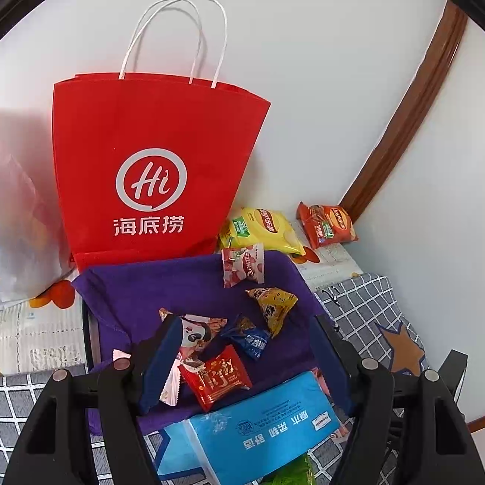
Prompt: With a depth crop keeping only points farther than some threshold, which of the blue packet seen at column 252, row 339 or the blue tissue pack could be kept while the other is removed?
Response: the blue packet

Prompt: Scanning upward from the bottom edge of the image, which of the blue tissue pack or the blue packet seen at column 252, row 339 do you hit last?
Response: the blue packet

